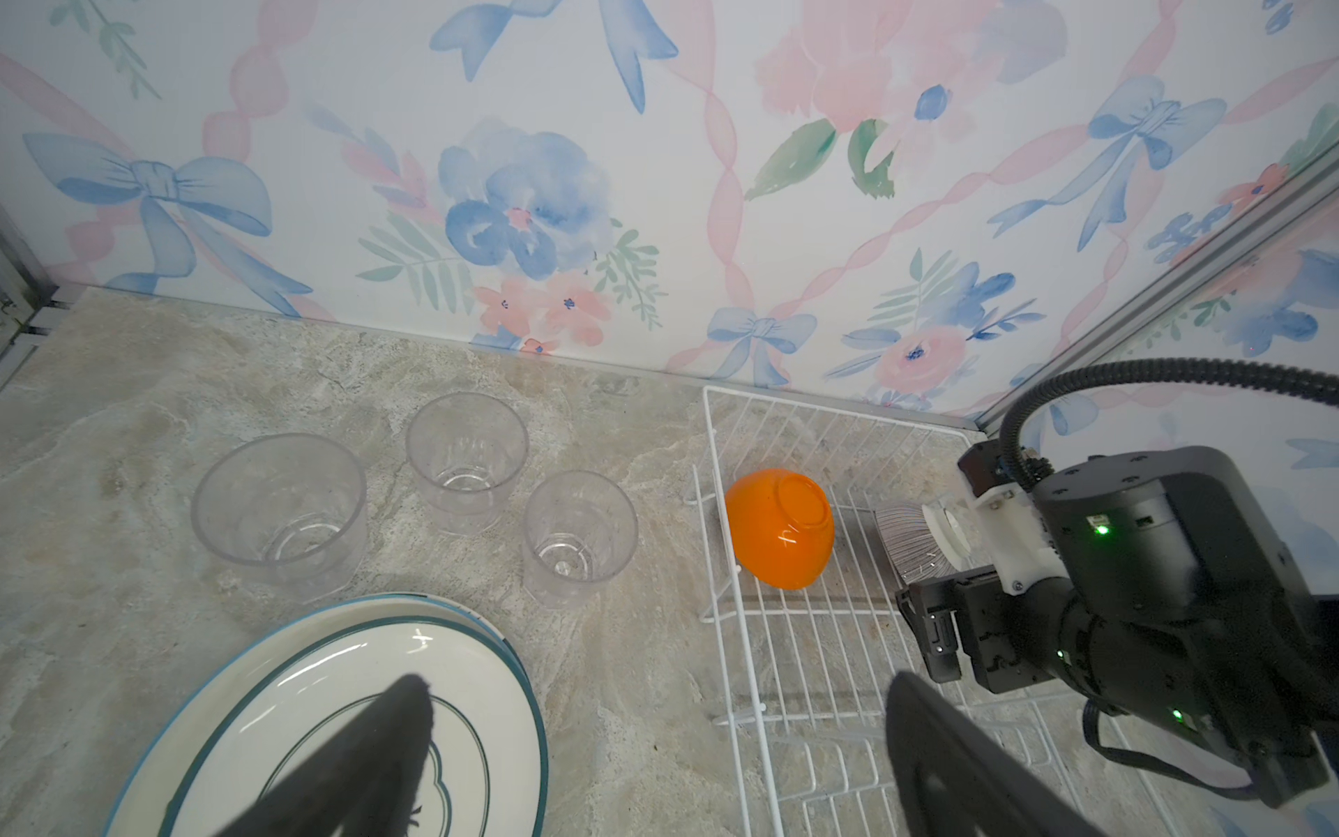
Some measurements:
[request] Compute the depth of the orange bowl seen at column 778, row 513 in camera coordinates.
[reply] 426 millimetres.
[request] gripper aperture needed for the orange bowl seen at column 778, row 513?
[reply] 93 millimetres.
